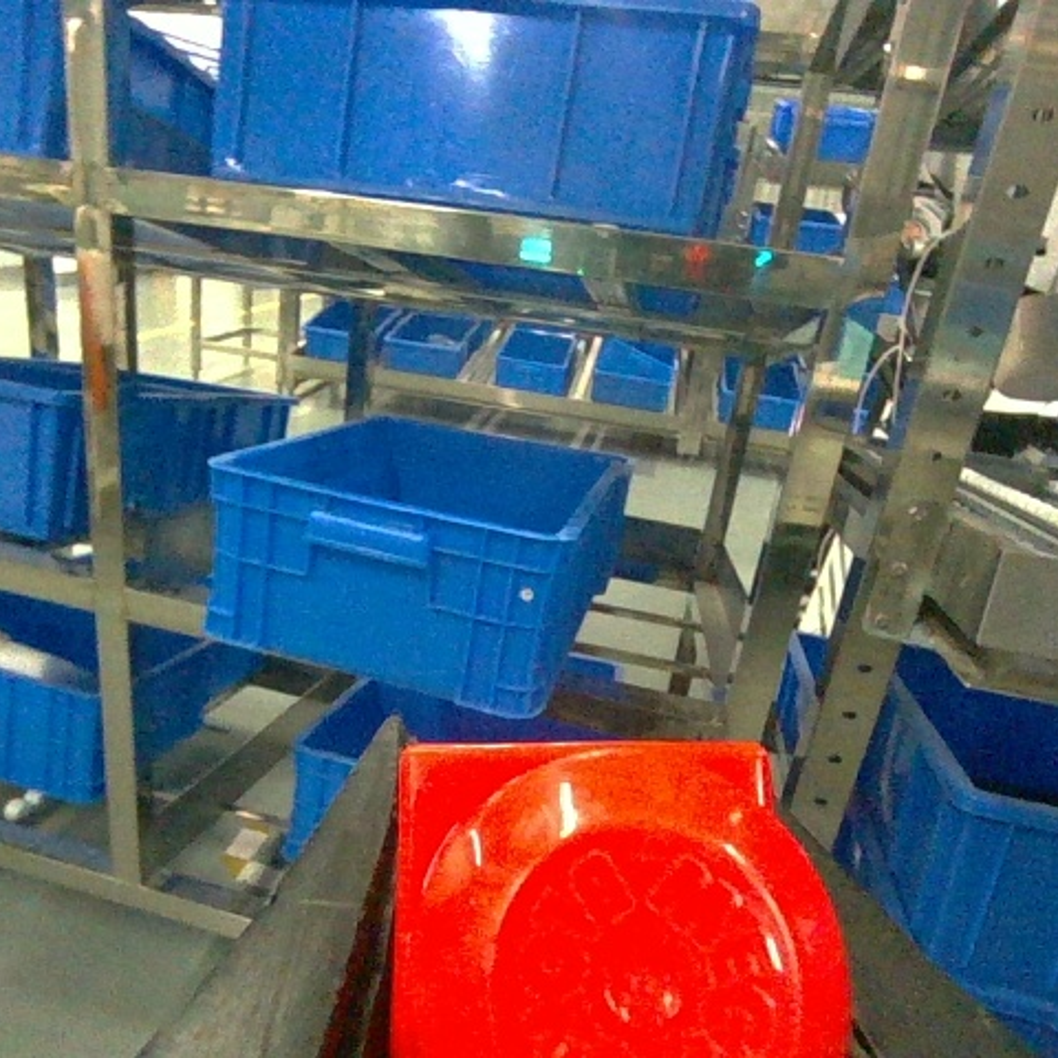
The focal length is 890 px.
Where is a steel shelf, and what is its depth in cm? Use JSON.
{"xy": [102, 441], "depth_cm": 86.3}
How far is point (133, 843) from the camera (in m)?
1.069
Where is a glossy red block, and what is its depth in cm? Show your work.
Location: (616, 904)
Opposite edges: (397, 899), (832, 899)
Size in the image = 832 − 397 = 435 px
Physical size ≈ 3.3 cm
Depth = focal length × physical size / size in the image = 890 × 3.3 / 435 = 6.8 cm
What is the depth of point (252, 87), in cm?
78.8
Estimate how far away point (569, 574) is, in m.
0.772
